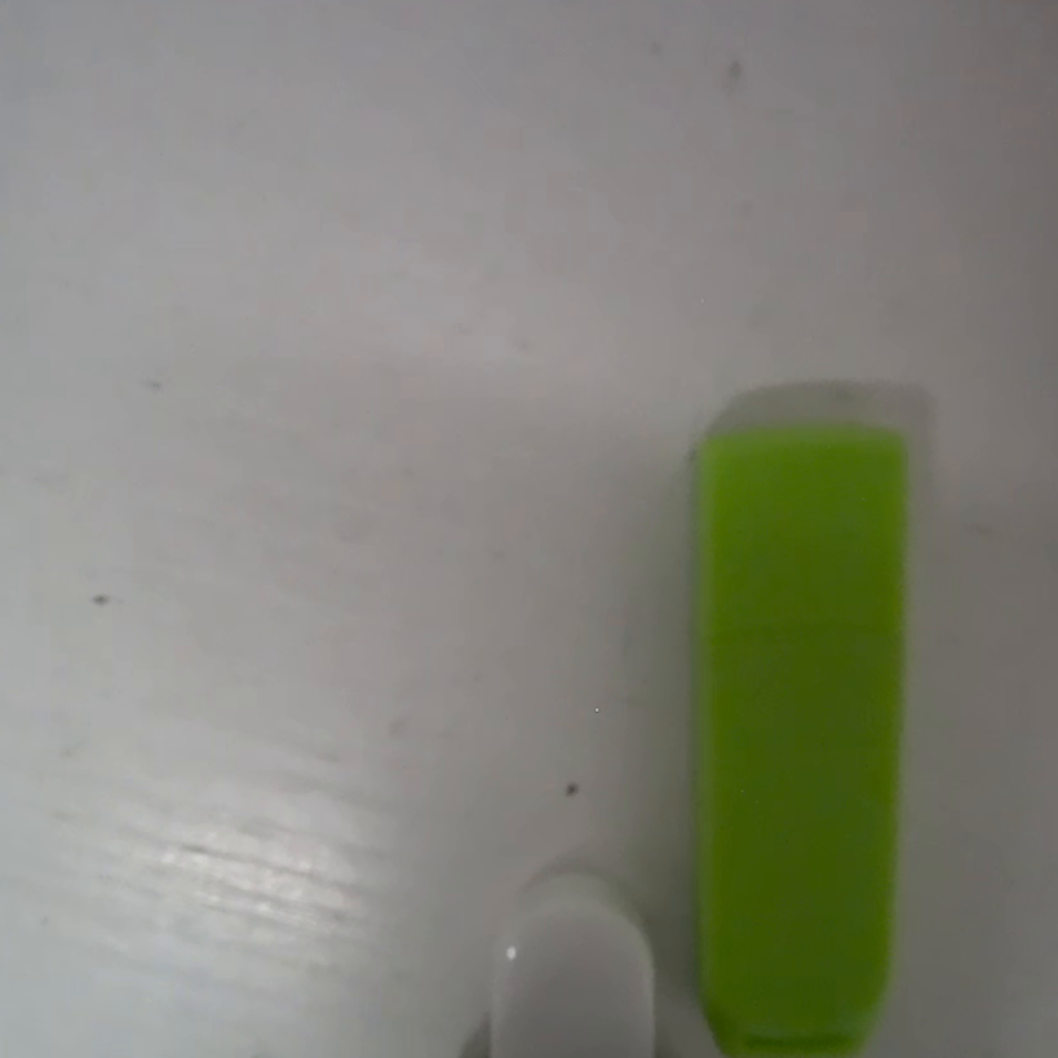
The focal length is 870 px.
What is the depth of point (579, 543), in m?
0.079
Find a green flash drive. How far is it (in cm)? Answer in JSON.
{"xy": [800, 594], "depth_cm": 7.5}
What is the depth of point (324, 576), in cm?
7.9
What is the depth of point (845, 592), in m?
0.075
